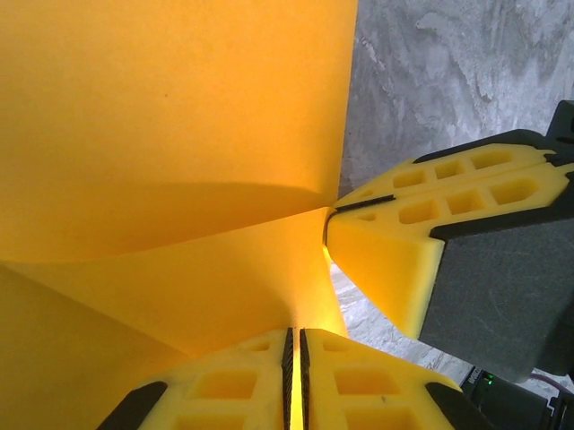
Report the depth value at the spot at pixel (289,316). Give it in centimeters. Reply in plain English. The z-distance from the camera to the spot at pixel (289,316) is 10.7 centimeters.
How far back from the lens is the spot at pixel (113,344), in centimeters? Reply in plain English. In camera coordinates, the spot at pixel (113,344) has a depth of 7.2 centimeters.
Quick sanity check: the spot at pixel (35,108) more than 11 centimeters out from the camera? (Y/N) N
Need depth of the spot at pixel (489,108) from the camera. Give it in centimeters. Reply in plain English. The spot at pixel (489,108) appears at a camera distance of 22.7 centimeters.
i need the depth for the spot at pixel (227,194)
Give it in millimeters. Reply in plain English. The spot at pixel (227,194) appears at a camera distance of 87 millimeters.
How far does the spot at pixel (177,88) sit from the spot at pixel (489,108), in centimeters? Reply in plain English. The distance of the spot at pixel (489,108) from the spot at pixel (177,88) is about 22.1 centimeters.
